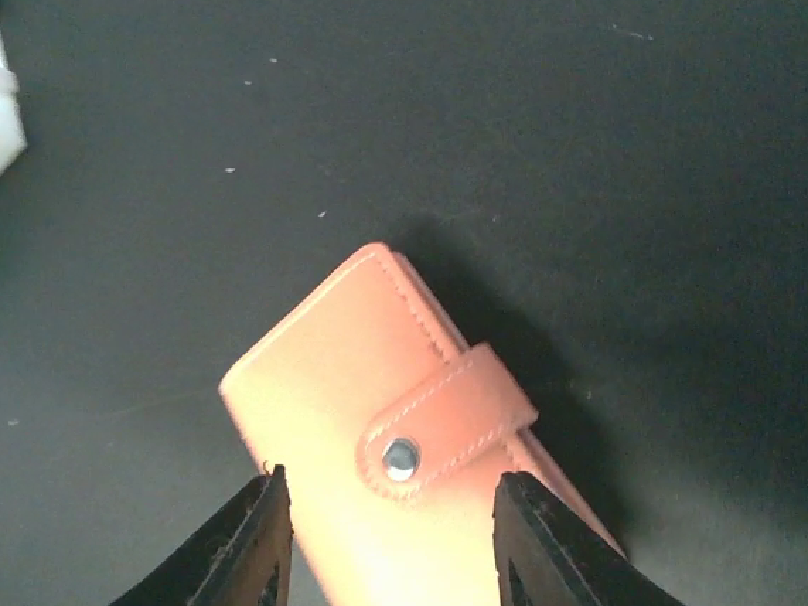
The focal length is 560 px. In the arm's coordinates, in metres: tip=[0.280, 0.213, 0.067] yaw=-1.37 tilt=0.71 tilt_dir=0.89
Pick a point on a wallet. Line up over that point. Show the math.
Wallet: at (396, 424)
Spot straight below the gripper: (466, 464)
Gap right in the image ≈ -0.017 m
Gap up in the image ≈ 0.008 m
Image right, in the arm's axes = (cos(yaw), sin(yaw)) = (cos(-1.37), sin(-1.37)) = (0.199, -0.980)
Image up, in the arm's axes = (-sin(yaw), cos(yaw)) = (0.980, 0.199)
Move = gap right × image right + gap up × image up = -0.017 × (0.199, -0.980) + 0.008 × (0.980, 0.199) = (0.004, 0.018) m
New position = tip + move = (0.280, 0.213) + (0.004, 0.018) = (0.284, 0.231) m
Length of the move = √(0.004² + 0.018²) = 0.018 m
Lined up to begin with (within 0.02 m)? 0.018 < 0.02, so yes
